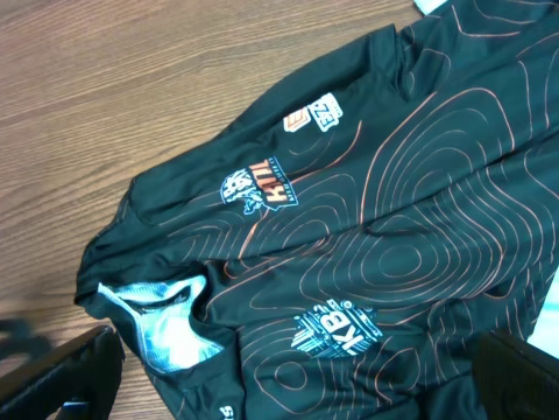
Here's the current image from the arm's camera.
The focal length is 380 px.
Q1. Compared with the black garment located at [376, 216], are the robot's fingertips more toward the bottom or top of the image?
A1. bottom

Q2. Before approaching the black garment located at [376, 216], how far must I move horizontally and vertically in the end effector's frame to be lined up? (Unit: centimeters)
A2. right by 7 centimeters / down by 7 centimeters

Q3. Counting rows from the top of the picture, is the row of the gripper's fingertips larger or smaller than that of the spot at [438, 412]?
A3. smaller

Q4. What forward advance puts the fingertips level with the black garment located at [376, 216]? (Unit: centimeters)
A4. ~22 centimeters

